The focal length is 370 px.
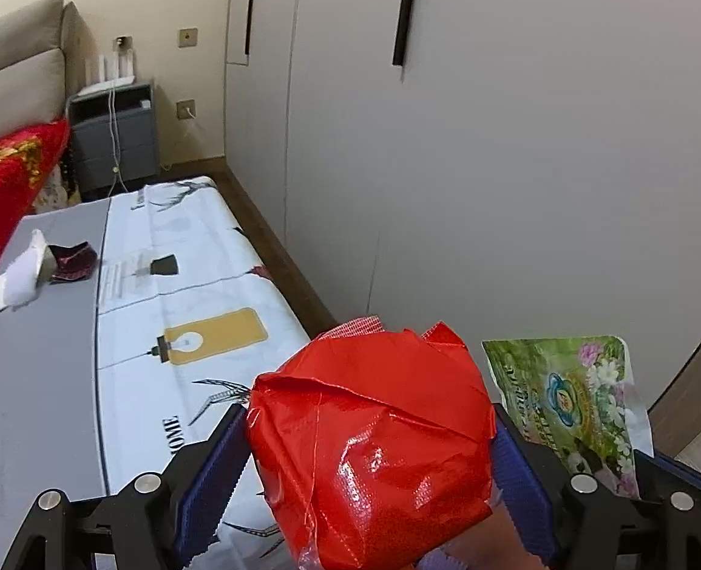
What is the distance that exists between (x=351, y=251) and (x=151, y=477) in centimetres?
62.2

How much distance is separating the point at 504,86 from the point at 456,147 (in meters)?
0.10

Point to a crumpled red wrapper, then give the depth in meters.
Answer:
[374, 449], 0.089 meters

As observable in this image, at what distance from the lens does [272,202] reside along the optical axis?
1.07 metres

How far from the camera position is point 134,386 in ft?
1.02

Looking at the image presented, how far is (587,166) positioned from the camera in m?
0.26

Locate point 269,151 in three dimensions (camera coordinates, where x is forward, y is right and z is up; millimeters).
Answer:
(1009, -235, 385)

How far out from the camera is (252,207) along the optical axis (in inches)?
51.42

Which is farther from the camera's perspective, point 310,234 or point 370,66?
point 310,234

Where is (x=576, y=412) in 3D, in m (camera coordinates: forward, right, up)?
(0.128, 0.094, -0.052)

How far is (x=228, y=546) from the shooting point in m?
0.21

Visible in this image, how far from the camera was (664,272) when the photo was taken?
21.3 centimetres

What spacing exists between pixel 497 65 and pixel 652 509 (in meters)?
0.39

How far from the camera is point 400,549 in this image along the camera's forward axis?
0.251 feet

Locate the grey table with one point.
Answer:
(16,400)

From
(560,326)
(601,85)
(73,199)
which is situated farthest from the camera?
(73,199)

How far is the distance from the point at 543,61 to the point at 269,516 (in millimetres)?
446

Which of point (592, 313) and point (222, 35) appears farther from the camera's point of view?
point (222, 35)

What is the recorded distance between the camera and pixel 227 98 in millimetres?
1431
